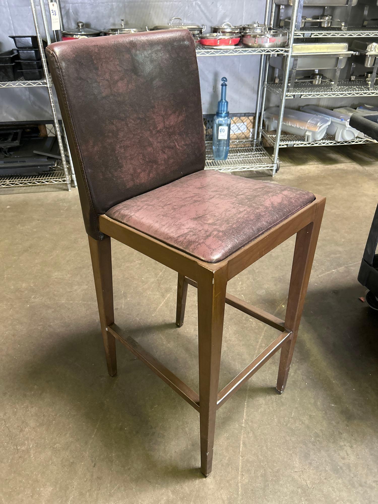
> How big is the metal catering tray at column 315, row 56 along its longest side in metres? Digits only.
0.47
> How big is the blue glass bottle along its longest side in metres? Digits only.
0.49
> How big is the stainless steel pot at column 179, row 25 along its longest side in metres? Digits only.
0.31
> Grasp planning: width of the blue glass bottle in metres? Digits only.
0.10
